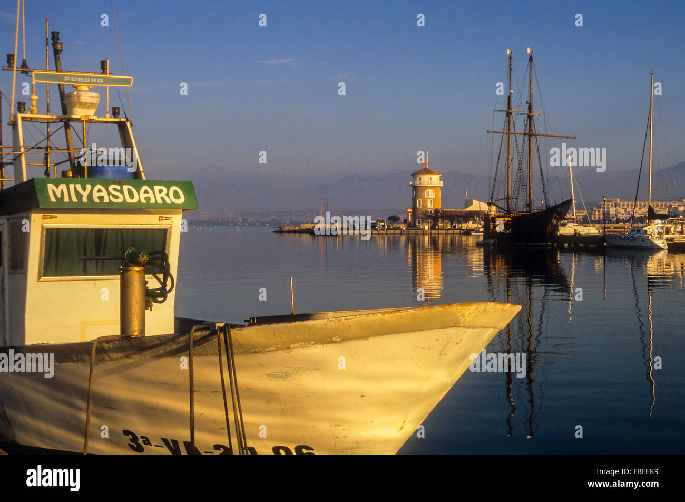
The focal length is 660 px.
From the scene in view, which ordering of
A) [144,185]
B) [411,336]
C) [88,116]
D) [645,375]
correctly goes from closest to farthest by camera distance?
[411,336], [144,185], [88,116], [645,375]

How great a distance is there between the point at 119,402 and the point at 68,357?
0.86 m

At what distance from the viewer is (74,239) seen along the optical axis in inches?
373

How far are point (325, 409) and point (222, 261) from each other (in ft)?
210

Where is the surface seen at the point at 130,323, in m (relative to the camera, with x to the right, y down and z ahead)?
(-2.60, 0.89, 8.14)

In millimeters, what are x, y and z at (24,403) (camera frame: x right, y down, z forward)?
(-4415, 2111, 9211)

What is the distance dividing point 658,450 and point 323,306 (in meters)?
21.3

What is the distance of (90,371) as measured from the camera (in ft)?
26.0

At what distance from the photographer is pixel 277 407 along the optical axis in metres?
7.75

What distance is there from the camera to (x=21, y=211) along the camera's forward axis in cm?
937

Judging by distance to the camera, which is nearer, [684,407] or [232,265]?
[684,407]

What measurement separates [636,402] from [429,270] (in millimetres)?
39799

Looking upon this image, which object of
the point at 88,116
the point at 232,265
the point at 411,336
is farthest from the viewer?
the point at 232,265

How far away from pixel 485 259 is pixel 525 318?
44.7 metres

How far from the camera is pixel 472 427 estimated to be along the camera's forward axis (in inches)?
470

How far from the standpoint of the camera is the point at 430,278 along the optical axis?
152ft

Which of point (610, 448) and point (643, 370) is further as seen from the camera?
point (643, 370)

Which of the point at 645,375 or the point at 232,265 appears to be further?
the point at 232,265

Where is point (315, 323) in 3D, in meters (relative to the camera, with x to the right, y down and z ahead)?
(-0.29, 0.79, 7.23)

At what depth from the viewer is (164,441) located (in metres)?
8.12

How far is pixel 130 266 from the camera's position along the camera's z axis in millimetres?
8180

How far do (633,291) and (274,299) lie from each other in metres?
18.5

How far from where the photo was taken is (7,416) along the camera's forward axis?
9750mm
